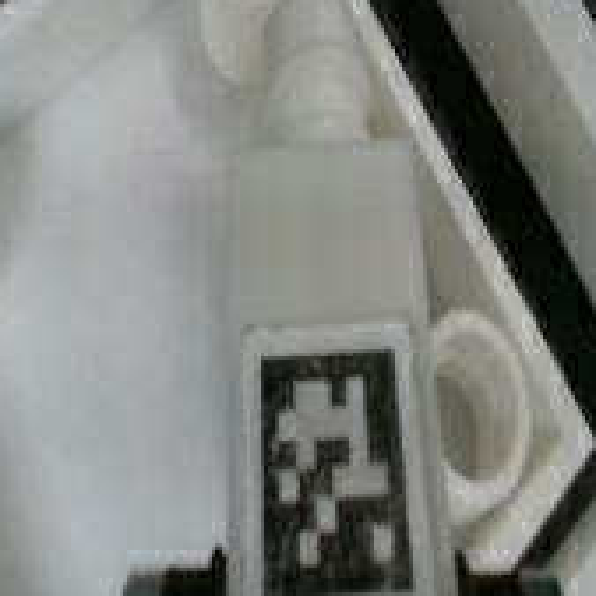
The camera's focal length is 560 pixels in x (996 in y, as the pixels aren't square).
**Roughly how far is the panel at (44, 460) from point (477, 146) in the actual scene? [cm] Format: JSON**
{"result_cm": 15.9}

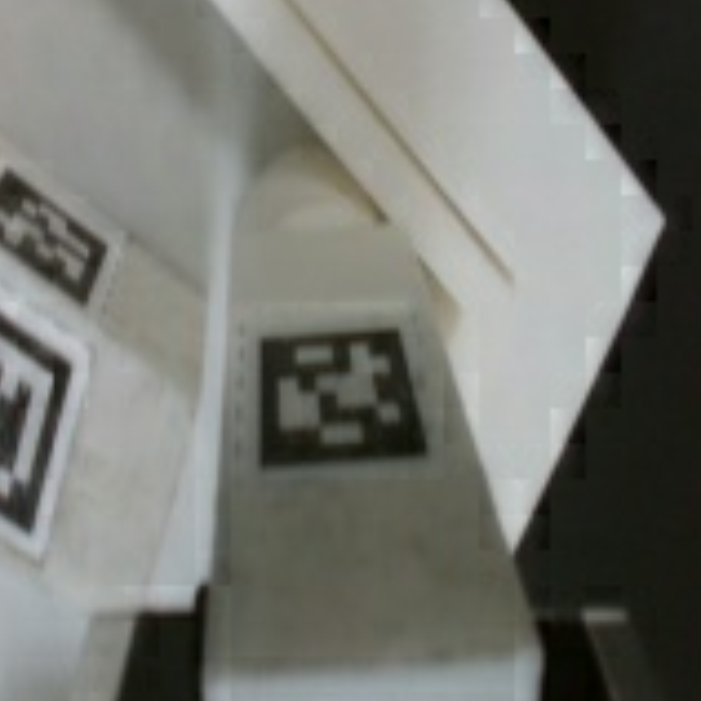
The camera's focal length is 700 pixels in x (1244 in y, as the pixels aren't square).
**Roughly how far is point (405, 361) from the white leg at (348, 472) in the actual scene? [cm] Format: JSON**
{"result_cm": 1.6}

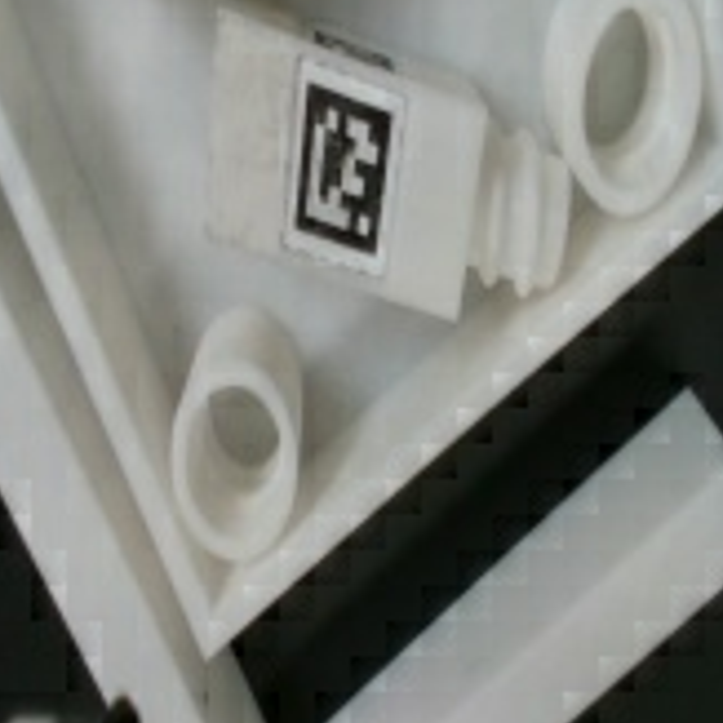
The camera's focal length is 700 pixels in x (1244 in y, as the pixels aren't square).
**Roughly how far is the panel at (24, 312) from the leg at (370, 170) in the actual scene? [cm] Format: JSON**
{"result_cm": 9.1}

